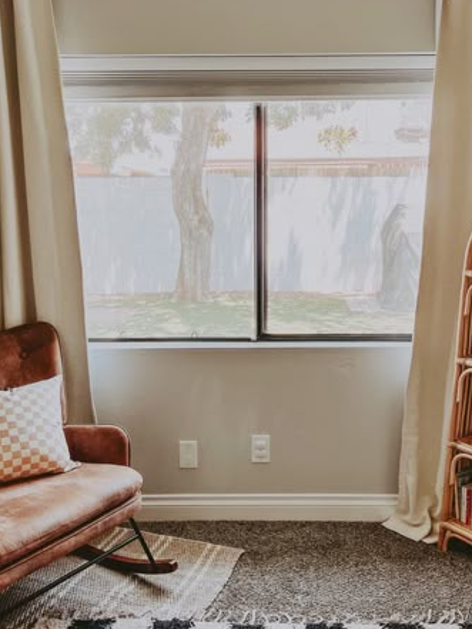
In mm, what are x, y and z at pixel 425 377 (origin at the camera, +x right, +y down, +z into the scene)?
(762, 252, 2832)

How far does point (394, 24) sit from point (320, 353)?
51.5 inches

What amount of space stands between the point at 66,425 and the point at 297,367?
0.95 metres

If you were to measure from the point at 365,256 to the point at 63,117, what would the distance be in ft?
4.35

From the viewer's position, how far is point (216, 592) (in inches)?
96.4

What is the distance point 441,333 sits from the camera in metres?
2.80

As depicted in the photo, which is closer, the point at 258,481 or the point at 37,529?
the point at 37,529

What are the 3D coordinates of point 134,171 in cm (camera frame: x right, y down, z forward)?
(-42, -59, 299)

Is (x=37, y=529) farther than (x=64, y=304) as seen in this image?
No

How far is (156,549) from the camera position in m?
2.77

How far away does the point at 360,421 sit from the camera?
2979mm

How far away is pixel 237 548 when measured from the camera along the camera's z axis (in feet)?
9.10

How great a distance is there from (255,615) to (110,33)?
2.17 metres

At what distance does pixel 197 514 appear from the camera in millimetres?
3032

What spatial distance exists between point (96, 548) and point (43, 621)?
446mm

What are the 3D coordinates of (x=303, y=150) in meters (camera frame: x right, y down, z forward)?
(0.28, -0.68, 2.95)

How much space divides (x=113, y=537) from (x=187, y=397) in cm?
63

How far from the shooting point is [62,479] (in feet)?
7.90

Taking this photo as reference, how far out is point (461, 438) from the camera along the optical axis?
2.66 meters

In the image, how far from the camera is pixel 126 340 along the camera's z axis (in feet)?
10.1
